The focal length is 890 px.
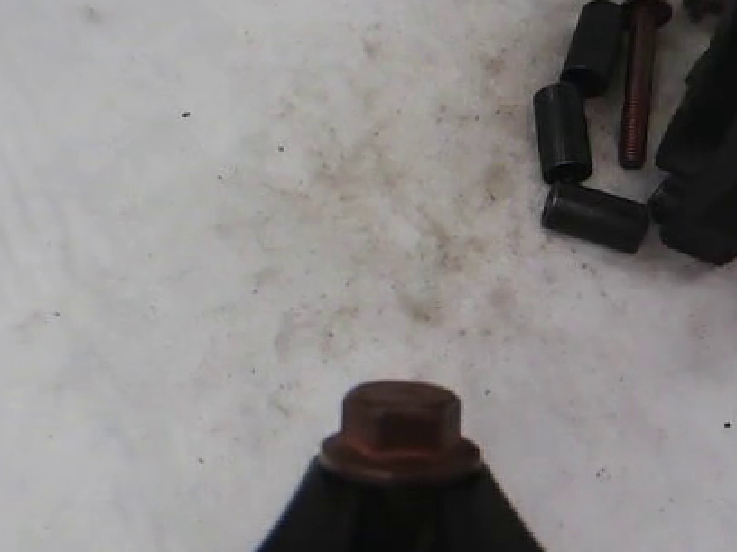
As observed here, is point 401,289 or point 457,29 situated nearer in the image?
point 401,289

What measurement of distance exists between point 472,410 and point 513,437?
0.015 meters

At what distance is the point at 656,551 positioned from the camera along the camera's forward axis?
27.1cm

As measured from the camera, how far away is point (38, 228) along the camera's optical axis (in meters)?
0.293

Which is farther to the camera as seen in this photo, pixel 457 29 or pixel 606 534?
pixel 457 29

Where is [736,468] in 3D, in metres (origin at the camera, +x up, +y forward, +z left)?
(-0.061, 0.284, -0.117)

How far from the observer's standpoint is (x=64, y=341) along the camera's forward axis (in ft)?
0.914

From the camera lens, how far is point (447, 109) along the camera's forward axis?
32.8 cm

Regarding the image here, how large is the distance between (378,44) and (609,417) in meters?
0.160

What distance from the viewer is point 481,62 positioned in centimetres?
33.8

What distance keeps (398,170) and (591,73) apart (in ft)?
0.261

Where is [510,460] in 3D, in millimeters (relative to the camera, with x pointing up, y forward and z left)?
(-58, 278, -44)

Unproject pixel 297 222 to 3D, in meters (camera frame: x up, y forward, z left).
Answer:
(0.018, 0.303, 0.024)

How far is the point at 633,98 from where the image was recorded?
0.328m

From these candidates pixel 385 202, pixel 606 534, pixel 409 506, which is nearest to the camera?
pixel 409 506

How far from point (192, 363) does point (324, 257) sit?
0.184 feet

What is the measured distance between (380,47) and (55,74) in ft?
0.384

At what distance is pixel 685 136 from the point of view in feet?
0.880

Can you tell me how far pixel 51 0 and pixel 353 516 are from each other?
28.7 centimetres

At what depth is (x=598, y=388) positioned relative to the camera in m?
0.290

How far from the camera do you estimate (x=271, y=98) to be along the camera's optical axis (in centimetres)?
32.2

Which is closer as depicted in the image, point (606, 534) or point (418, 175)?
point (606, 534)

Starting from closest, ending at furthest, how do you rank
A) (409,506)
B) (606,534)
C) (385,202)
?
1. (409,506)
2. (606,534)
3. (385,202)
